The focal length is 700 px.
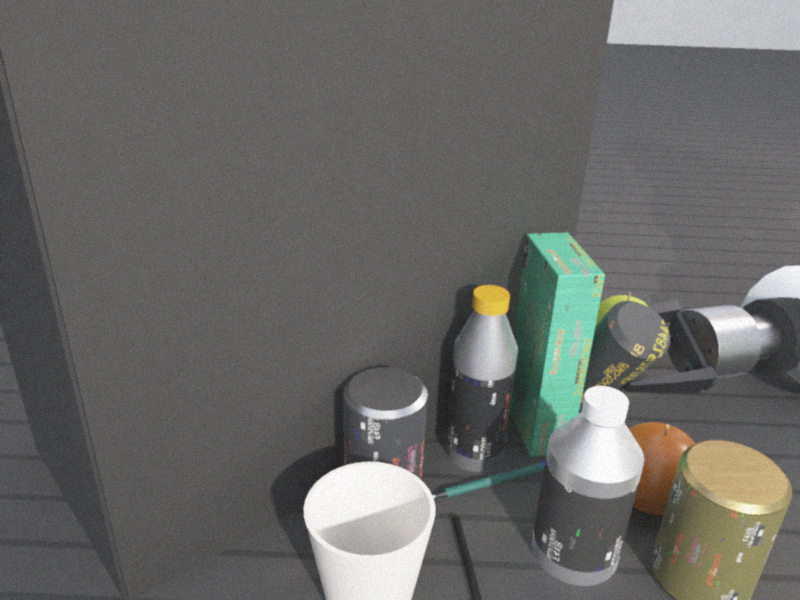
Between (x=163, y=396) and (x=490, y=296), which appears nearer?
(x=163, y=396)

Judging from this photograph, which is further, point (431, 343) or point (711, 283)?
point (711, 283)

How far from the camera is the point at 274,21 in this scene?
412mm

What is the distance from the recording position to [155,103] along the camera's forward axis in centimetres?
38.5

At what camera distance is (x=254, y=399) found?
51.8 centimetres

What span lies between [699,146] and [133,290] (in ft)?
4.928

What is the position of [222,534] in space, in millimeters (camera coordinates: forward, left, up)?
(551, 139, -184)

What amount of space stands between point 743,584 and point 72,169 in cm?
51.6

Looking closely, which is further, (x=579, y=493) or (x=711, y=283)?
(x=711, y=283)

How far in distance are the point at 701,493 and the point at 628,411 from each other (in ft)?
0.835

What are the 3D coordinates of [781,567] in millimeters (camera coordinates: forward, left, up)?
(562, -305, -214)

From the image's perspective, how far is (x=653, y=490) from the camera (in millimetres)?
571

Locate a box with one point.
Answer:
(552, 335)

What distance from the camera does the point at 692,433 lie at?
706 millimetres

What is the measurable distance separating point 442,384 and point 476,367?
7.9cm

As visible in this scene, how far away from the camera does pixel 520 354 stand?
68.4 centimetres

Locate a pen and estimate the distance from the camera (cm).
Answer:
[490,480], 62.8 cm

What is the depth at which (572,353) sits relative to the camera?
0.615m

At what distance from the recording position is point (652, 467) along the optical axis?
0.571 meters
